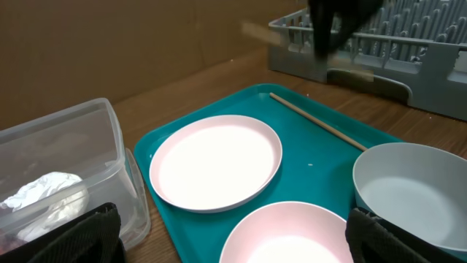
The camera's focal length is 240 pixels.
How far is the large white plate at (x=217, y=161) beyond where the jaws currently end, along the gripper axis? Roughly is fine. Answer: 22 centimetres
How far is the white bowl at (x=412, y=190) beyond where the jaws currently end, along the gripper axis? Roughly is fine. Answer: 14 centimetres
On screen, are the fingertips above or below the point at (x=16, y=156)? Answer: Below
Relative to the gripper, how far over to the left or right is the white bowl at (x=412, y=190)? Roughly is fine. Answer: Right 20 centimetres
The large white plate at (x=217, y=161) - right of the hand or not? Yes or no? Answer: No
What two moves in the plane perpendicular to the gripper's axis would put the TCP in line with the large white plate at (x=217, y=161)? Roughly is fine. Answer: Left 2 centimetres, then down 12 centimetres
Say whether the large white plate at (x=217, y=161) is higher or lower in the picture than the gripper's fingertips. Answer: Higher
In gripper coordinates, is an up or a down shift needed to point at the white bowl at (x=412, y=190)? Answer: Down
